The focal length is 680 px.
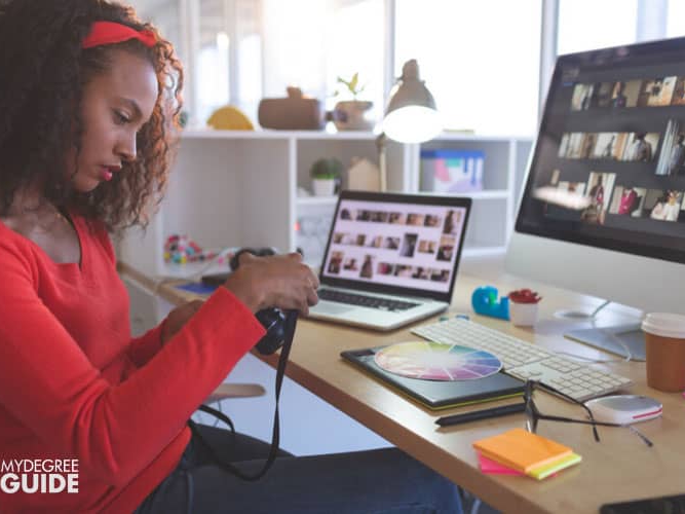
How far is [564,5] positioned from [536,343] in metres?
1.42

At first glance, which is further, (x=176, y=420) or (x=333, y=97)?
(x=333, y=97)

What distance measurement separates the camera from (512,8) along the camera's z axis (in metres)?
2.49

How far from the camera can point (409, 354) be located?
41.3 inches

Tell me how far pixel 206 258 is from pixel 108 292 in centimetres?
101

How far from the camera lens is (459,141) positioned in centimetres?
238

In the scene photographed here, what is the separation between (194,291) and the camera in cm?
154

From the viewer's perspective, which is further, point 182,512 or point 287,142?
point 287,142

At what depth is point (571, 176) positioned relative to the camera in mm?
1292

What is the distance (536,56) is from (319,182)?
892 mm

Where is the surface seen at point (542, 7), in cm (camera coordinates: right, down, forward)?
(64, -79, 217)

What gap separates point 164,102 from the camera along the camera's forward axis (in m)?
1.21

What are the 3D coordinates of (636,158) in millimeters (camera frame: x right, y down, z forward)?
(498, -166, 1163)

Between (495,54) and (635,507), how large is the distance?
221 centimetres

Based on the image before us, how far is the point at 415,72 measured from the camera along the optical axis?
151 cm

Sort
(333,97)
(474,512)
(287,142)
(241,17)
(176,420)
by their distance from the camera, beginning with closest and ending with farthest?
(176,420) → (474,512) → (287,142) → (333,97) → (241,17)

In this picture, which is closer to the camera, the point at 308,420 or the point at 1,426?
the point at 1,426

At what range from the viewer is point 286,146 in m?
1.93

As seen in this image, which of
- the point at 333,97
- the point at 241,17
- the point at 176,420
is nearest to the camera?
the point at 176,420

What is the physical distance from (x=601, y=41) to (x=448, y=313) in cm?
119

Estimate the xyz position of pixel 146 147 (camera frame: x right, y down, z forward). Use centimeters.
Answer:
(-35, -20, 123)

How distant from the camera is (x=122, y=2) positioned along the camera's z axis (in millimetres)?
1006

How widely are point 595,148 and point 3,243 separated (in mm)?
989
